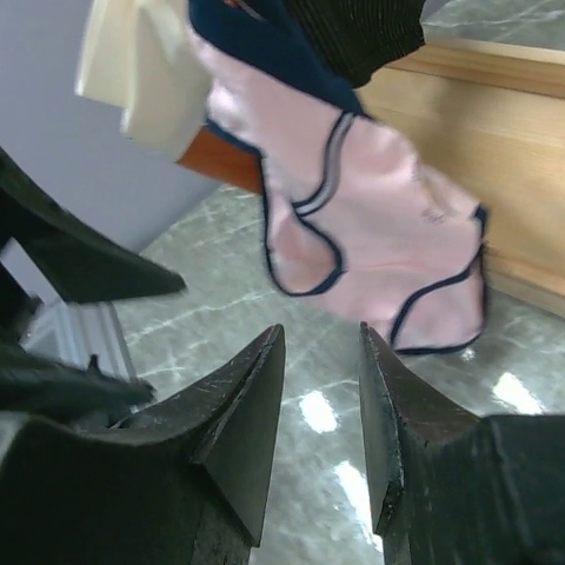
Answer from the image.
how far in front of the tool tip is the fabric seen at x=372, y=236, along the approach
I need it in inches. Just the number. 4.7
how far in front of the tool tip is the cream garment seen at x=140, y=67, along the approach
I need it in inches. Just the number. 6.0
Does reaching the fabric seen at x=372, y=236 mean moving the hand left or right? right
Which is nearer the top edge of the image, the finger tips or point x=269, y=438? the finger tips
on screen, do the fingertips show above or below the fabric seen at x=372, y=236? below
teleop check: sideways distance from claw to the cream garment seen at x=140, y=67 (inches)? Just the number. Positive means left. +3.8
